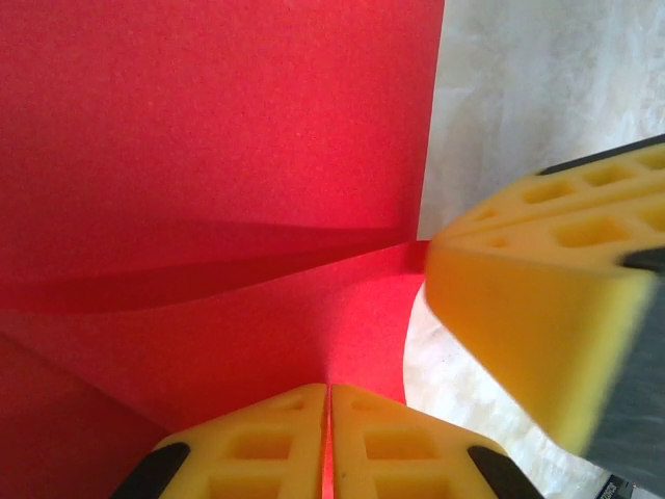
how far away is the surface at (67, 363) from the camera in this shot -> 5.9 centimetres.
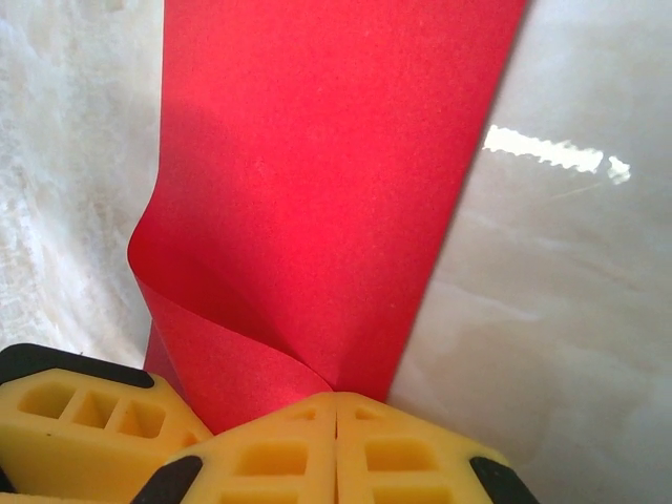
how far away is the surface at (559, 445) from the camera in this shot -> 6.7 centimetres.
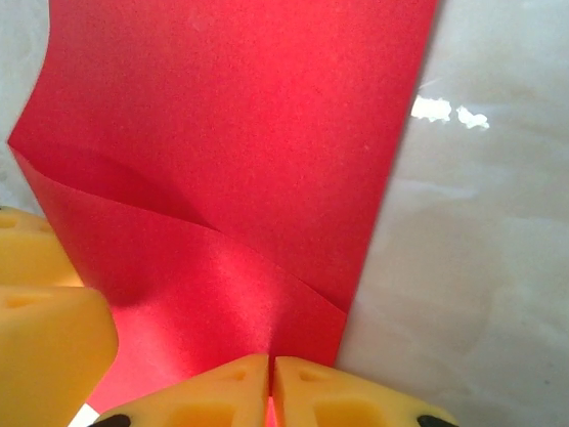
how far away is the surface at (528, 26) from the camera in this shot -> 5.2 centimetres.
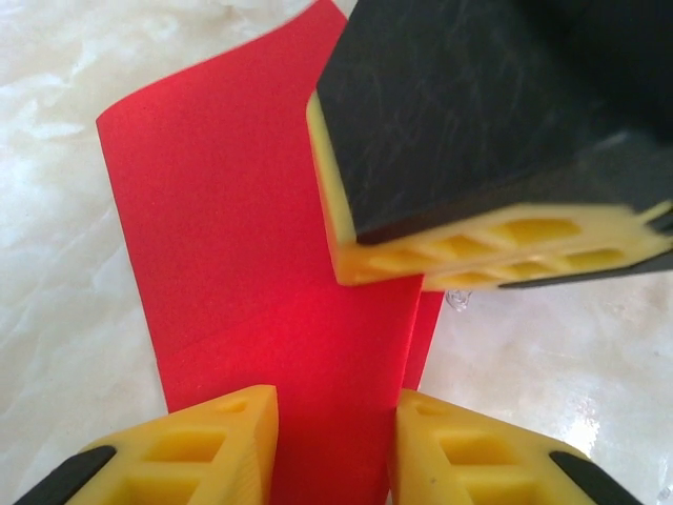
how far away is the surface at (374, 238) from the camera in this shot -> 6.3 centimetres.
